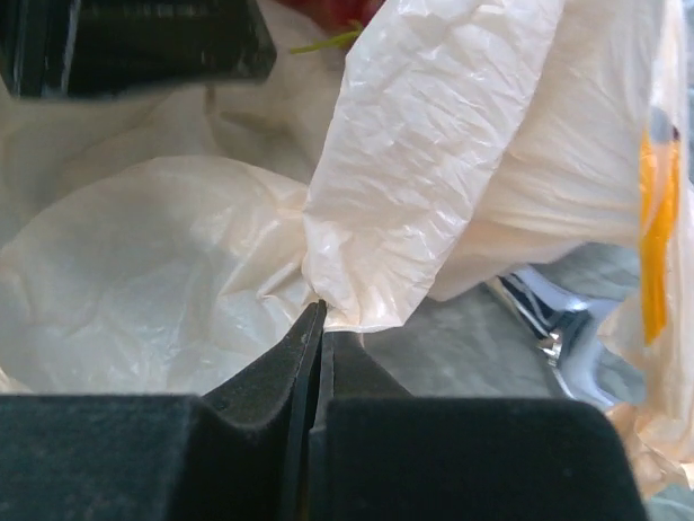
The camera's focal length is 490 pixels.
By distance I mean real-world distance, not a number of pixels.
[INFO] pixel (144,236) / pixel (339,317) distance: 0.107m
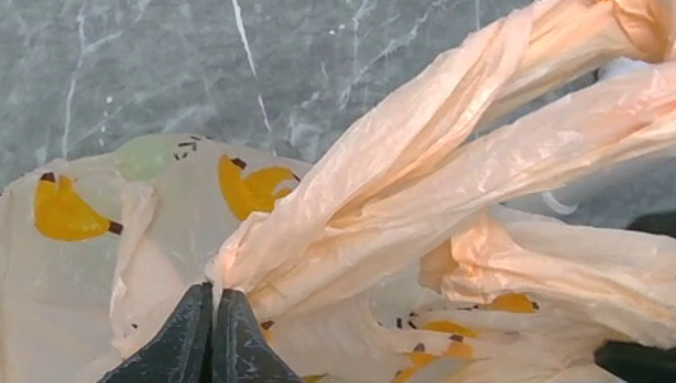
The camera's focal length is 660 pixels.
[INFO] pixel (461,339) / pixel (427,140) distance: 0.076m
